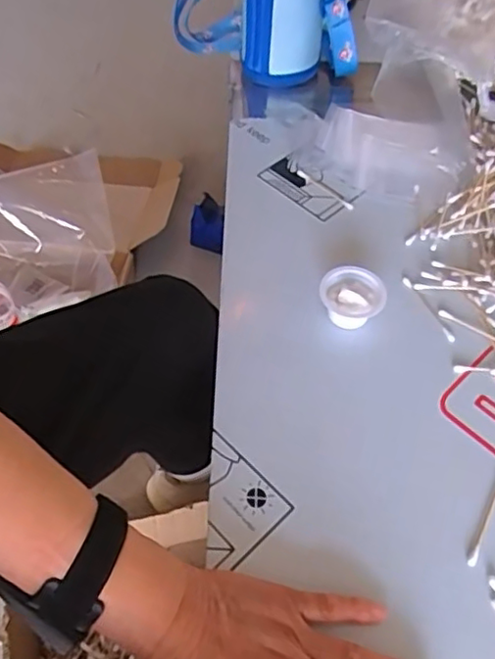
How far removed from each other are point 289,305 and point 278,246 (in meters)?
0.072

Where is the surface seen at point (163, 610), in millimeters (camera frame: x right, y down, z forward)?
(-46, 152, 338)

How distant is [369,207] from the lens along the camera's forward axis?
1.969 feet

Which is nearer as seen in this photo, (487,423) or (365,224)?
(487,423)

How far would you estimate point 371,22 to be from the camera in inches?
24.06

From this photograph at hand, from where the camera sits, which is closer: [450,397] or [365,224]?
[450,397]

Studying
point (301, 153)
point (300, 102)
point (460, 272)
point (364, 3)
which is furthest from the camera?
point (364, 3)

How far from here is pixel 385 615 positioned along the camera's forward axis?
388 mm

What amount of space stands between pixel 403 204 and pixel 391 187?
0.079 ft

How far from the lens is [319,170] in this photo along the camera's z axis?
0.625m

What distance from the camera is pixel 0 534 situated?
1.025 ft

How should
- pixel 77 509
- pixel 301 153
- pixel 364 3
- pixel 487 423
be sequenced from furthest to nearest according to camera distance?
pixel 364 3, pixel 301 153, pixel 487 423, pixel 77 509

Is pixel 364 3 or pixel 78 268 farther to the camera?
pixel 78 268

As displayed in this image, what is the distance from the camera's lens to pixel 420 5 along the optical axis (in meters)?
0.609

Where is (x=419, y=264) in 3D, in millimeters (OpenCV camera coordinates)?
(156, -60, 556)

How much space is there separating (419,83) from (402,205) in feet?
0.567

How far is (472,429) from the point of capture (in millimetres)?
470

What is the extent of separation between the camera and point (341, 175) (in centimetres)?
62.2

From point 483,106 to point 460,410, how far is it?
30.3cm

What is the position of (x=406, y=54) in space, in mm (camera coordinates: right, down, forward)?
(155, -269, 587)

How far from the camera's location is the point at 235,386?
48.8cm

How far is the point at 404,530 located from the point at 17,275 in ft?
2.797

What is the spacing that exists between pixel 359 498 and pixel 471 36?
0.490 m
